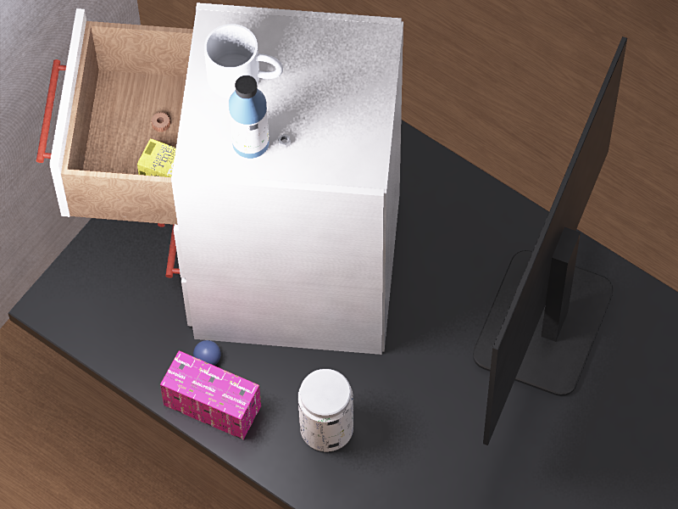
Relative to the camera, the gear at 158,119 sits at a depth of 3.76 m.
The range from the camera to the bottle at 248,119 is 3.45 m.
Measured from the camera, the surface at 634,254 sits behind the jar at 325,410 by 1.07 m.
Looking through the camera, the surface at 490,432 is about 3.75 m away.
The direct distance between the ball at 208,352 and the jar at 325,410 works out to 0.25 m.
The ball at 208,352 appears at a camera distance of 3.93 m.
